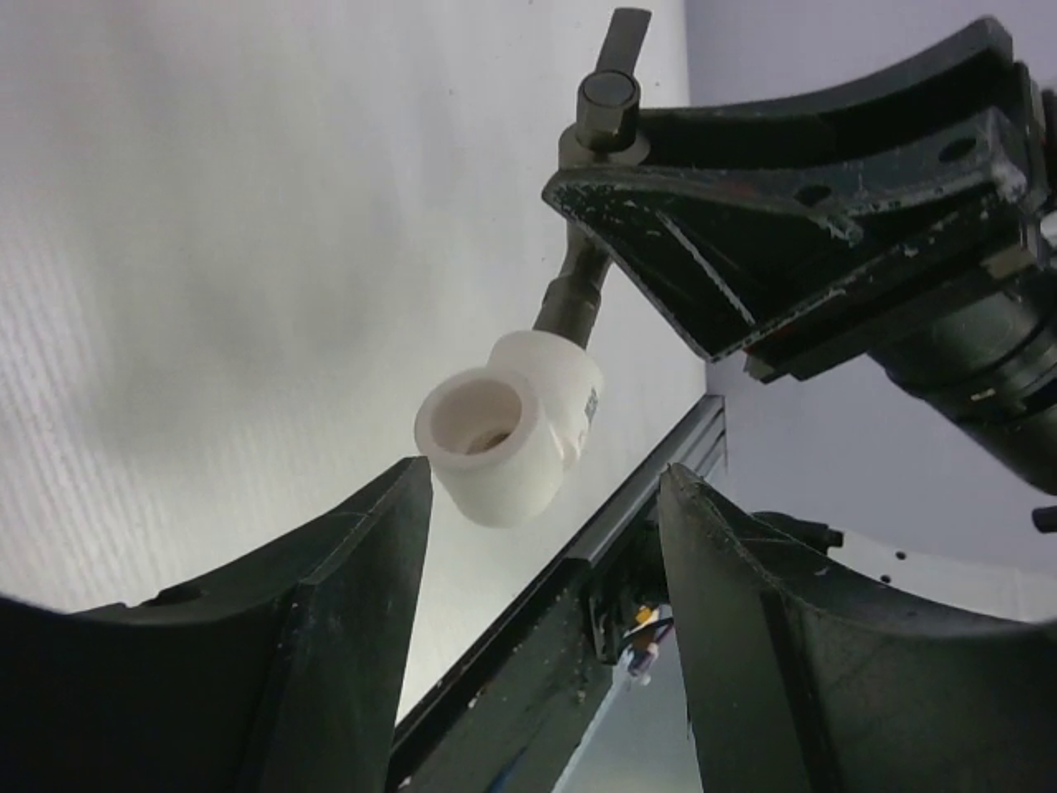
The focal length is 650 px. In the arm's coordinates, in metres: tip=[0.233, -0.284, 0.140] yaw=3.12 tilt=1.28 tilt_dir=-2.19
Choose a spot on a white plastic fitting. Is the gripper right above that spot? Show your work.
White plastic fitting: at (501, 430)
Spot straight below the gripper: (467, 477)
Offset right in the image ~ 0.021 m
Offset up in the image ~ 0.011 m
Image right, in the arm's axes = (cos(yaw), sin(yaw)) = (cos(3.12), sin(3.12)) = (-1.000, 0.022)
Image up, in the arm's axes = (-sin(yaw), cos(yaw)) = (-0.022, -1.000)
Move = offset right * image right + offset up * image up = 0.021 * (-1.000, 0.022) + 0.011 * (-0.022, -1.000) = (-0.021, -0.011) m
Goal = tip + move = (0.233, -0.284) + (-0.021, -0.011) = (0.212, -0.295) m
Distance to move = sqrt((-0.021)**2 + (-0.011)**2) = 0.024 m
Lined up (within 0.02 m)? 0.024 >= 0.02, so no
